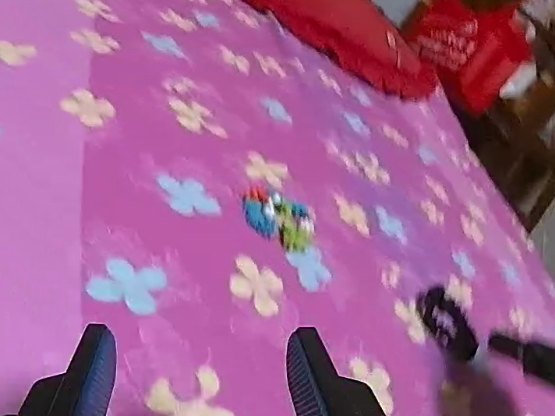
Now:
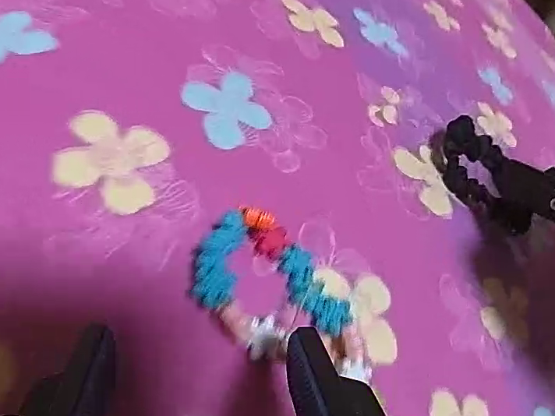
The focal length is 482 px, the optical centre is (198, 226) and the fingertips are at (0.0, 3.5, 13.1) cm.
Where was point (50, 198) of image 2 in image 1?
[229, 300]
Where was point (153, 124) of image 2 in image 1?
[274, 269]
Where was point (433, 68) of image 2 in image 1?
[422, 252]
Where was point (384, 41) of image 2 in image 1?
[393, 231]
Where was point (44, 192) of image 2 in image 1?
[226, 297]
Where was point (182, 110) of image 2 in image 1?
[287, 263]
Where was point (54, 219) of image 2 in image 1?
[231, 312]
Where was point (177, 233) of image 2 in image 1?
[288, 330]
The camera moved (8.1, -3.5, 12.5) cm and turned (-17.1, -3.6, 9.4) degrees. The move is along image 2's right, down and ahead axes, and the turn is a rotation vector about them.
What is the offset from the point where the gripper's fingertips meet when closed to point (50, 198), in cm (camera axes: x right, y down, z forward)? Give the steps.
Same point in image 1: (229, 300)
Lens distortion: small
With the camera's turn undone = (229, 300) rotated by (17.1, 3.6, -9.4) degrees = (260, 147)
Parallax in x = 260 - 50 = 210 px
Pixels from centre = 260 - 198 = 62 px
Depth = (focal length * move right - pixels from centre * move ahead) / parallax = (482 * 8.1 - 62 * 12.5) / 210 = (3904.2 - 775) / 210 = 3129.2 / 210 = 14.9 cm
Right of the camera = (x - centre x) * depth / focal length = (50 - 198) * 14.9 / 482 = -4.6 cm
Down from the camera = (y - centre y) * depth / focal length = (198 - 226) * 14.9 / 482 = -0.9 cm
From the fingertips = (right, down, depth) - fingertips = (-4.6, -0.9, 14.9) - (0.0, 3.5, 13.1) = (-4.6, -4.4, 1.8) cm
If I closed now, would that point be between the fingertips? no
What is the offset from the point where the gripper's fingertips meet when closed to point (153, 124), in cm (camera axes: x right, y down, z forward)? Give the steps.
Same point in image 1: (274, 269)
Lens distortion: small
With the camera's turn undone = (274, 269) rotated by (17.1, 3.6, -9.4) degrees = (302, 108)
Parallax in x = 302 - 153 = 149 px
Pixels from centre = 302 - 198 = 104 px
Depth = (focal length * move right - pixels from centre * move ahead) / parallax = (482 * 8.1 - 104 * 12.5) / 149 = (3904.2 - 1300) / 149 = 2604.2 / 149 = 17.5 cm
Right of the camera = (x - centre x) * depth / focal length = (153 - 198) * 17.5 / 482 = -1.6 cm
Down from the camera = (y - centre y) * depth / focal length = (124 - 226) * 17.5 / 482 = -3.7 cm
From the fingertips = (right, down, depth) - fingertips = (-1.6, -3.7, 17.5) - (0.0, 3.5, 13.1) = (-1.6, -7.2, 4.4) cm
If I closed now, would that point be between the fingertips? no
